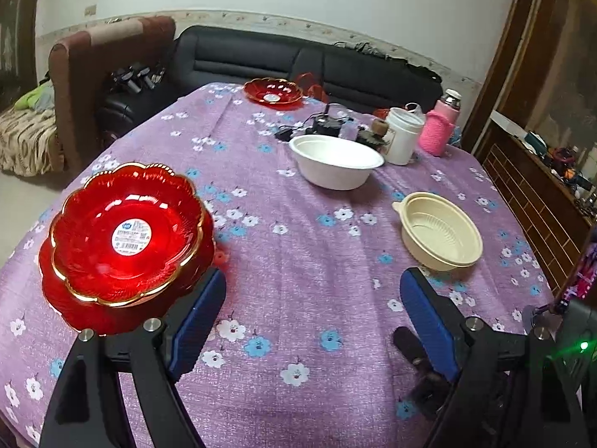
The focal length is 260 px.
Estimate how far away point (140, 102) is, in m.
1.046
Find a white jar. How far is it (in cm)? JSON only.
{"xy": [406, 125], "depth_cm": 49.2}
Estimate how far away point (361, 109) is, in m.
1.450
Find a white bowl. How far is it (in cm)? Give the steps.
Pixel: (343, 169)
Opposite edges: (295, 156), (372, 170)
Size in pixels = √((372 − 295)² + (170 − 156)²) = 78 px
Actual size ≈ 11.2 cm
Distance = focal length × actual size ÷ size in pixels = 260 × 11.2 ÷ 78 = 37.3 cm
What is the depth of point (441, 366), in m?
0.064
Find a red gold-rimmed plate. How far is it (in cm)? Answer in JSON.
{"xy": [277, 93], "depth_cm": 69.8}
